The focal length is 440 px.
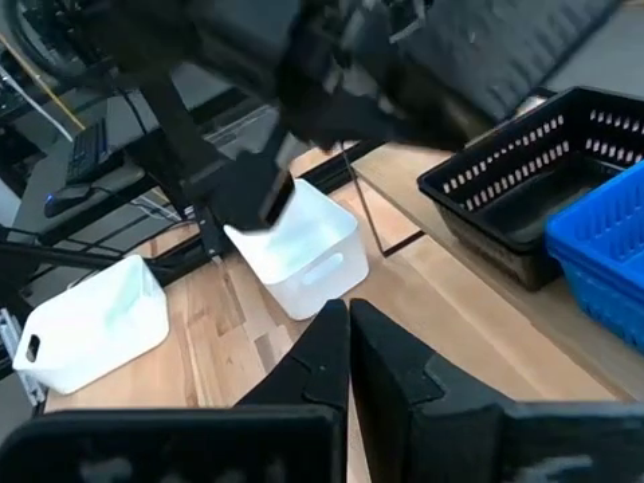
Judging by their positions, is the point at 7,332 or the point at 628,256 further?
the point at 7,332

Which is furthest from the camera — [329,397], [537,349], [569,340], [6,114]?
[6,114]

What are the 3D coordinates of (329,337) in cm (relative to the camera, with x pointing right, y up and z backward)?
(0.1, -1.8, -8.2)

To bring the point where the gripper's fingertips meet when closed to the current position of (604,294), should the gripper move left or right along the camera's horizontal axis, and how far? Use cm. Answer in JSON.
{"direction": "right", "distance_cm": 13.8}

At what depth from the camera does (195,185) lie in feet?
2.070

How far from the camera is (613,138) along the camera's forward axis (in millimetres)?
349

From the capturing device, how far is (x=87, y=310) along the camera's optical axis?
0.683m

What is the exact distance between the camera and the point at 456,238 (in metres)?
0.352

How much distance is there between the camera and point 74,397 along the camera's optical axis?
1.974ft

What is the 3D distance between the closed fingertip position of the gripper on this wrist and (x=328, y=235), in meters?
0.447

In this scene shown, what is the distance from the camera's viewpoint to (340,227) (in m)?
0.543

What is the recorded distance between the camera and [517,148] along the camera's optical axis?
14.08 inches

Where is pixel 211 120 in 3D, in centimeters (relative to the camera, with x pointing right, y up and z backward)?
(-27.1, 29.7, -105.5)

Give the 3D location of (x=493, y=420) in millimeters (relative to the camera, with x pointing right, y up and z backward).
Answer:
(15, -16, -39)

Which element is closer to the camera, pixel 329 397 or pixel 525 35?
pixel 329 397

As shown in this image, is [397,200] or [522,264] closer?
[522,264]

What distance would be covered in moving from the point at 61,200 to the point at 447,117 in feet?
3.459

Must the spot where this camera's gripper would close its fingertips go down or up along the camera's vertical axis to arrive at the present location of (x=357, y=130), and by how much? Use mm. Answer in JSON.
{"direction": "up", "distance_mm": 77}

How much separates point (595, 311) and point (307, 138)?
0.623 ft

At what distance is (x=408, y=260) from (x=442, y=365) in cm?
50.6

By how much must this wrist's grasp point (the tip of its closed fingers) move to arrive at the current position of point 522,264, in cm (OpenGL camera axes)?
(11.6, 0.5, -16.0)

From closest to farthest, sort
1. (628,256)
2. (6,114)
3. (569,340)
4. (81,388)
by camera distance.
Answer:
(569,340) → (628,256) → (81,388) → (6,114)

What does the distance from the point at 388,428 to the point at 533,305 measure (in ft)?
0.815

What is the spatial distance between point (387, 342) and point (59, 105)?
3879mm

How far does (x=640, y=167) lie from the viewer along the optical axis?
26.2 cm

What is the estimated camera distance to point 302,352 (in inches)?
2.94

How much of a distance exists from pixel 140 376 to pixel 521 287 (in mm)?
505
